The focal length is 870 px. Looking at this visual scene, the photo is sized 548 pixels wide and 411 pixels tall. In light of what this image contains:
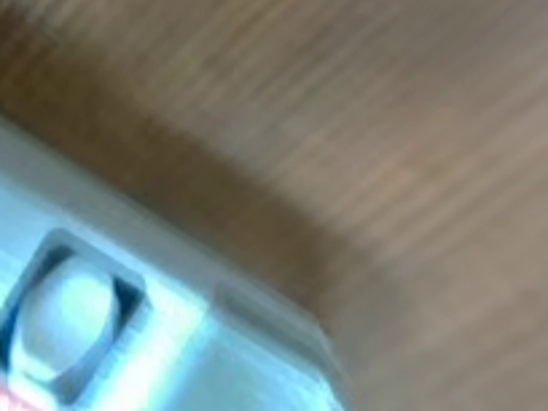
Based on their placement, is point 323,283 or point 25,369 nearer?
point 25,369

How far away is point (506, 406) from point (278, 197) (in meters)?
0.052

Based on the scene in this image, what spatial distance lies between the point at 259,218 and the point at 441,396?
43 millimetres

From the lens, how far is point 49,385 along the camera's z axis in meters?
0.113

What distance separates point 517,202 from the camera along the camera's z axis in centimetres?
13.6

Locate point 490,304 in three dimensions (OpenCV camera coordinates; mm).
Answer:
(31, 15, 142)

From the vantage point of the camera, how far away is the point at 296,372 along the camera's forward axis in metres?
0.125

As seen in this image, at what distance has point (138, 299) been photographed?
0.380 ft

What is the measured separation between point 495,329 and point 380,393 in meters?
0.020

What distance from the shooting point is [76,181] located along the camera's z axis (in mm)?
121

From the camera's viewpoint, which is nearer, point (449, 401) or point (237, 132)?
point (237, 132)

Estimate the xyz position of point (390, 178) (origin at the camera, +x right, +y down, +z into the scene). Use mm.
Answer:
(16, -4, 132)

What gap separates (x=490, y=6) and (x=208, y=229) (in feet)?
0.157

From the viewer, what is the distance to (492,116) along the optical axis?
0.428ft

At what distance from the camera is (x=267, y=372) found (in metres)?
0.124

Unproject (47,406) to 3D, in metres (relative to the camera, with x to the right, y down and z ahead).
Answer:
(-0.030, 0.027, 0.114)

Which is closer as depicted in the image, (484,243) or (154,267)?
(154,267)

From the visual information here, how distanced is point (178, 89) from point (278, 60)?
0.014 metres

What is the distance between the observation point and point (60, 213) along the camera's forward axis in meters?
0.111

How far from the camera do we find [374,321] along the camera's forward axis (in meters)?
0.142
